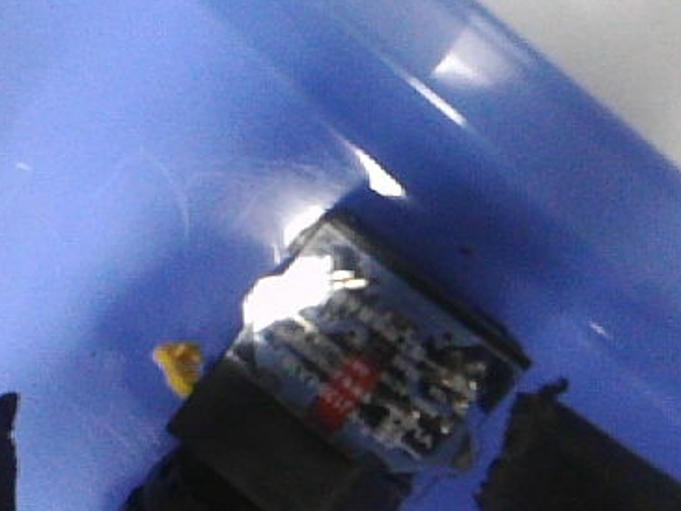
Question: Tell me the distance from the camera to point (486, 47). (Unit: mm)
Answer: 118mm.

Question: How far is point (407, 15) from where the picture was taken? (Unit: mm)
Answer: 119mm.

Question: Along the viewing direction, how far away is point (131, 239)? (Unit: mm)
Answer: 153mm.

Question: Please tell me the depth of point (347, 288) as seen from the camera. (Unit: mm)
Answer: 122mm.

Question: Please compare point (469, 62) and point (40, 321) and say which is nearer to the camera.
Answer: Point (469, 62).

